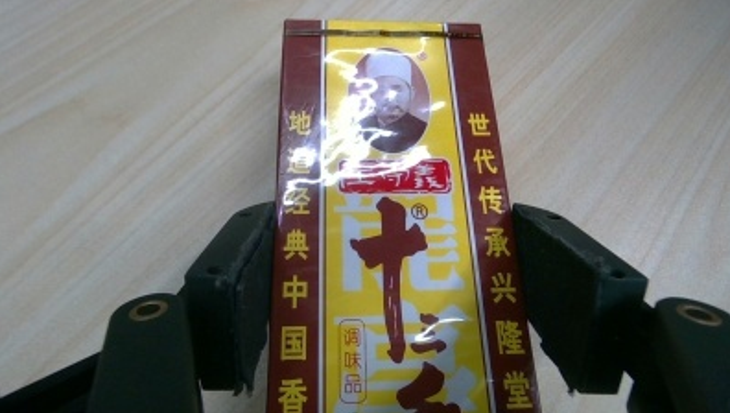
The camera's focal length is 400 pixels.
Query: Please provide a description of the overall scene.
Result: A maroon and yellow package with Chinese characters and an oval portrait of a man appears in the centre of the view. Dark gripper fingers are positioned on its left and right sides. The background is a pale surface with a wood-grain pattern.
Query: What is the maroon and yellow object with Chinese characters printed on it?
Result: A box of seasoning
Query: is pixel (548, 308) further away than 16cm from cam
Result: No.
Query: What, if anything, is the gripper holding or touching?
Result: The gripper's two dark fingers are closed around the sides of a maroon and yellow box.
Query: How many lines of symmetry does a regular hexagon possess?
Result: A regular hexagon possesses six lines of symmetry.
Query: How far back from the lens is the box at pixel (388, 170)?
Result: Around 8.9cm.
